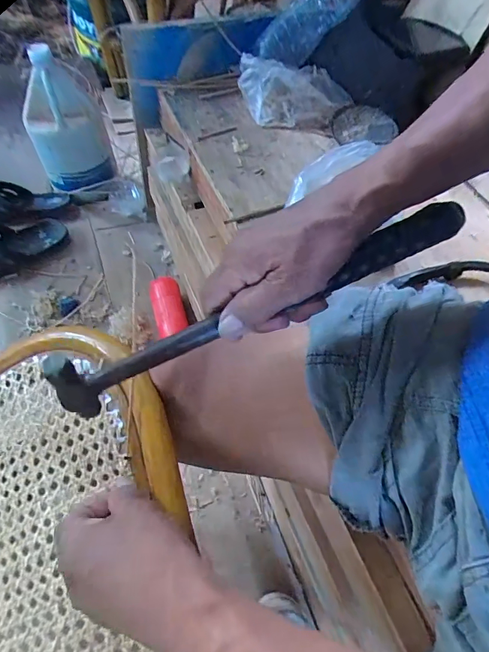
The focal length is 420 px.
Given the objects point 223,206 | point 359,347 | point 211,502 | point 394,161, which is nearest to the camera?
point 394,161

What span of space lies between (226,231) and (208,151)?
0.123 meters

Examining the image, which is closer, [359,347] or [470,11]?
[359,347]

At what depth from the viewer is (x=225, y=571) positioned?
563mm

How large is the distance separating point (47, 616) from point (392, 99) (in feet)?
2.515

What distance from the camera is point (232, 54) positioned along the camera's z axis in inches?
26.21

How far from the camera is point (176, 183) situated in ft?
2.082

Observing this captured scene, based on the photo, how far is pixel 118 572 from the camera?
22.5cm

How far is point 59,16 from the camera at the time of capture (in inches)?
69.31

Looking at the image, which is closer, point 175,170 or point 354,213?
point 354,213

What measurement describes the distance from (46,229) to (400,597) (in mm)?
849

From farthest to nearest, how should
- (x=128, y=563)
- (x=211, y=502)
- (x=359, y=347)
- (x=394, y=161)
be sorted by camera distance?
(x=211, y=502) → (x=359, y=347) → (x=394, y=161) → (x=128, y=563)

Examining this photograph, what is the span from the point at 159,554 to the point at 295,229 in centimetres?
19.9

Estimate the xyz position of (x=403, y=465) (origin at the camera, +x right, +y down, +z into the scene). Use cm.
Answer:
(10.9, 9.6, 28.6)

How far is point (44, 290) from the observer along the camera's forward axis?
2.571ft

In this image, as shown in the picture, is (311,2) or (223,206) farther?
(311,2)

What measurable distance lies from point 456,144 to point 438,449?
0.646 ft

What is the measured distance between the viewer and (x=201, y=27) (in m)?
0.618

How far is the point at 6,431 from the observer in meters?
0.378

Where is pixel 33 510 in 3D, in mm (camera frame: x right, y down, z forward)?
(-172, 150, 339)

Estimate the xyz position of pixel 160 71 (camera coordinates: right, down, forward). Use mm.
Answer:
(-136, -414, 674)

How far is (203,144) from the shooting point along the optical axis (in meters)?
0.604

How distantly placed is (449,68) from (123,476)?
0.729m
